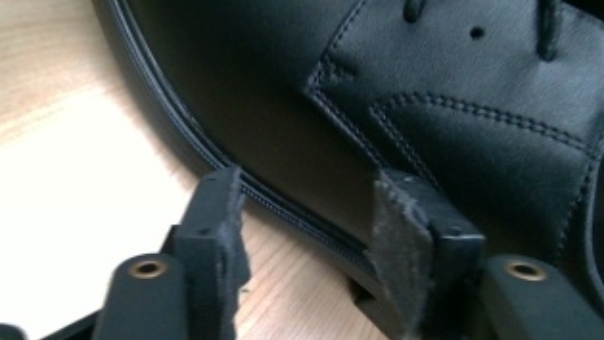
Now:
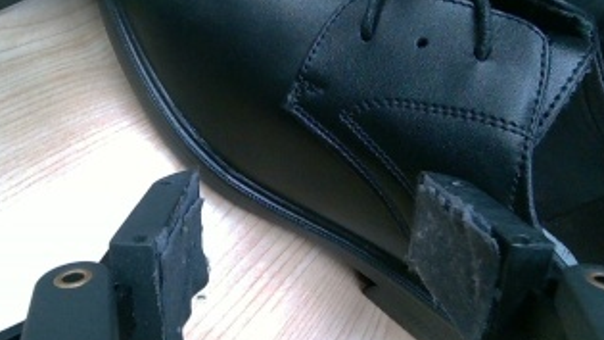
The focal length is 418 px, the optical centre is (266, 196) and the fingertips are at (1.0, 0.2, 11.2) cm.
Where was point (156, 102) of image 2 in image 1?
[140, 69]
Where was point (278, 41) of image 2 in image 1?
[301, 10]
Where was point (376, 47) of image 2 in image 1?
[422, 31]
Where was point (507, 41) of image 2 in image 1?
[576, 41]
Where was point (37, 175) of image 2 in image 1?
out of view
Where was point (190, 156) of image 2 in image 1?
[177, 137]
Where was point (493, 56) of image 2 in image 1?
[559, 58]
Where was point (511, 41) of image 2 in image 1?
[580, 42]
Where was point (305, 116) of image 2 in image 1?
[327, 104]
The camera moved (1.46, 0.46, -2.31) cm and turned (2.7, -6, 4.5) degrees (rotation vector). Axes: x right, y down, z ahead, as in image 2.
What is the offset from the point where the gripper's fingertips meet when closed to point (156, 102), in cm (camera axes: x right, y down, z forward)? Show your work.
Match in image 1: (140, 69)
Lens distortion: small
Without the rotation = (140, 69) rotated by (-2.7, 6, -4.5) degrees = (179, 101)
Parallax in x = 179 - 156 = 23 px
Pixels from centre = 179 - 266 = -87 px
Depth = (focal length × move right - pixels from centre × move ahead) / parallax = (418 × 1.46 - (-87) × (-2.31)) / 23 = (610.28 - 200.97) / 23 = 409.31 / 23 = 17.8 cm
Right of the camera = (x - centre x) × depth / focal length = (156 - 266) × 17.8 / 418 = -4.7 cm
Down from the camera = (y - centre y) × depth / focal length = (102 - 196) × 17.8 / 418 = -4.0 cm
Offset = (right, down, depth) - fingertips = (-4.7, -4.0, 17.8) - (1.0, 0.2, 11.2) = (-5.7, -4.2, 6.6) cm
Between the fingers? no
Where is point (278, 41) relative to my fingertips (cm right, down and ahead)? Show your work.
Match in image 1: (301, 10)
Lens distortion: small
Without the rotation = (301, 10) rotated by (-2.7, 6, -4.5) degrees = (331, 27)
Parallax in x = 331 - 278 = 53 px
Pixels from centre = 331 - 266 = 65 px
Depth = (focal length × move right - pixels from centre × move ahead) / parallax = (418 × 1.46 - 65 × (-2.31)) / 53 = (610.28 - (-150.15)) / 53 = 760.43 / 53 = 14.3 cm
Right of the camera = (x - centre x) × depth / focal length = (278 - 266) × 14.3 / 418 = 0.4 cm
Down from the camera = (y - centre y) × depth / focal length = (41 - 196) × 14.3 / 418 = -5.3 cm
Offset = (right, down, depth) - fingertips = (0.4, -5.3, 14.3) - (1.0, 0.2, 11.2) = (-0.6, -5.5, 3.1) cm
Between the fingers? no
